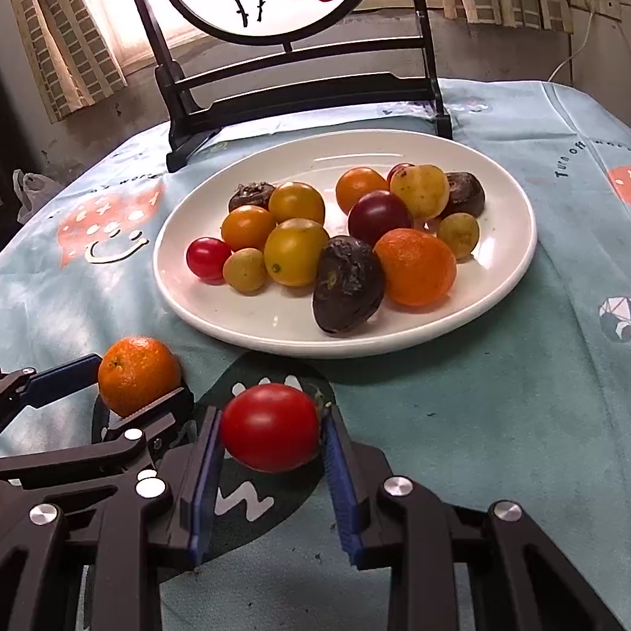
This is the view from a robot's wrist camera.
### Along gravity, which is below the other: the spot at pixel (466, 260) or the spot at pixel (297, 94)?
It's the spot at pixel (466, 260).

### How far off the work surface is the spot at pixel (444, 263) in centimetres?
Its height is 3.1 centimeters.

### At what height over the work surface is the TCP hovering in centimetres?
The tips are 3.7 centimeters up.

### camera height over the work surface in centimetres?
The camera is at 15.3 centimeters.

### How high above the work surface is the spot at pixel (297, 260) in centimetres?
It's 3.2 centimeters up.

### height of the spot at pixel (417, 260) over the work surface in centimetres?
Its height is 3.5 centimeters.

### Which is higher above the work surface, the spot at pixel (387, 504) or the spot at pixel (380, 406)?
It's the spot at pixel (387, 504).

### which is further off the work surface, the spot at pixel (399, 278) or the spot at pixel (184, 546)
The spot at pixel (184, 546) is higher.

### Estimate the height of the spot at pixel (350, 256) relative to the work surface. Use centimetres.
It's 4.4 centimeters up.

